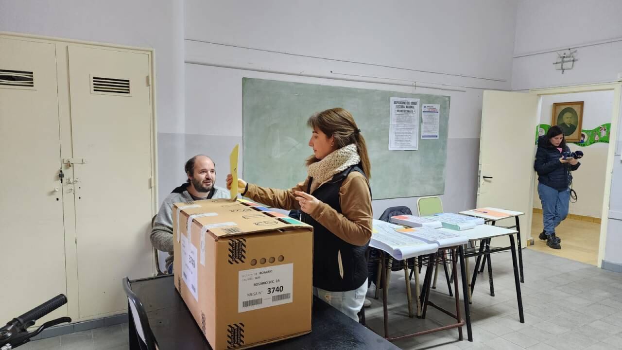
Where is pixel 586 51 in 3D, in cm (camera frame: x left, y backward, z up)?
(-335, -460, 150)

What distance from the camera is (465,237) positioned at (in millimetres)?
2656

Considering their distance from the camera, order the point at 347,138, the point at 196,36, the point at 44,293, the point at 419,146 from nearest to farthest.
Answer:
1. the point at 347,138
2. the point at 44,293
3. the point at 196,36
4. the point at 419,146

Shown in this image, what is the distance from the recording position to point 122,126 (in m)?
2.77

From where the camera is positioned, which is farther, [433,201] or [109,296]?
[433,201]

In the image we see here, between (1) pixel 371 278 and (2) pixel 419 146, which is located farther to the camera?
(2) pixel 419 146

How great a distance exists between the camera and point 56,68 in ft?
8.32

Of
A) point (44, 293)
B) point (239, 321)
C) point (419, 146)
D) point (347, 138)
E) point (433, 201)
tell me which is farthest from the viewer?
point (419, 146)

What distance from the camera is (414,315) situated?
10.2 ft

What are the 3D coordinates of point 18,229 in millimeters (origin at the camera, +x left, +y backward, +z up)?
(1965, -2535, -364)

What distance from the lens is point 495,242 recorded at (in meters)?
5.01

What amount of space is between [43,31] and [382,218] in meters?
3.01

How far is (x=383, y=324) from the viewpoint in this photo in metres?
2.93

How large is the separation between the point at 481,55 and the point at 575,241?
3.08 metres

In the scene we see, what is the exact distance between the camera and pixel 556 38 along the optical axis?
16.0ft

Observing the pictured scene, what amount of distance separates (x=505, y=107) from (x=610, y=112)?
2.95 metres

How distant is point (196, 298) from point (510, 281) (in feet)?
12.2

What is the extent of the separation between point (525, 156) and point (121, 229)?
16.3 feet

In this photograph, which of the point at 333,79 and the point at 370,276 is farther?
the point at 333,79

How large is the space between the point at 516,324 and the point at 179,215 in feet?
9.32

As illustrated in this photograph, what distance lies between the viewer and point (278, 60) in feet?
11.8

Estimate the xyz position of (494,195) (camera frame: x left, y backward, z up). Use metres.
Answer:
(-2.43, -4.99, -0.27)

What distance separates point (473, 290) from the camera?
11.8 feet
